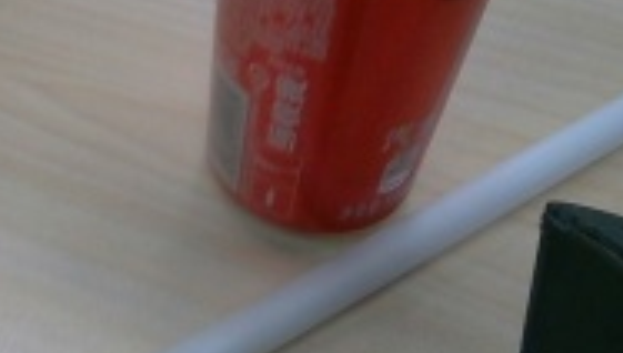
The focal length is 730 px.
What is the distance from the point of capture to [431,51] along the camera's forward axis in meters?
0.148

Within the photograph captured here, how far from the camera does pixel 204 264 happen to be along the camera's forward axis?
181 mm

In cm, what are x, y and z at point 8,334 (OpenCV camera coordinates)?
(-7.0, 3.7, 15.9)

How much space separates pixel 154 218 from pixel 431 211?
0.071 metres

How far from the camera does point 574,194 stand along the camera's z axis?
0.712 feet

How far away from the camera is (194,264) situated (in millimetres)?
180

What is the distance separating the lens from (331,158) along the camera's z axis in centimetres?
16.6

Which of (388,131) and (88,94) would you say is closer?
(388,131)

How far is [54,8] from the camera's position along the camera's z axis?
0.771 ft

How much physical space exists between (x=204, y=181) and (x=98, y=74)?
53 millimetres

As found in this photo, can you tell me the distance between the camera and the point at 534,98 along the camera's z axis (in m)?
0.242

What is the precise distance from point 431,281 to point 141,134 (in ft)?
0.291

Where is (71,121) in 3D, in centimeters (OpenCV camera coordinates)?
(-7.0, -1.6, 20.4)

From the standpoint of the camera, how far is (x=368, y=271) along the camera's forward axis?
17.9 cm

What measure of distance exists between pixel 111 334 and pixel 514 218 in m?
0.112

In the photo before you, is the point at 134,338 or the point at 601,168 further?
the point at 601,168

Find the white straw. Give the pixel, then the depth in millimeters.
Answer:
(351, 274), 177 millimeters

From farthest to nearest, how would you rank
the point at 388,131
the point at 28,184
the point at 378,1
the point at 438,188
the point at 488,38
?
the point at 488,38, the point at 438,188, the point at 28,184, the point at 388,131, the point at 378,1
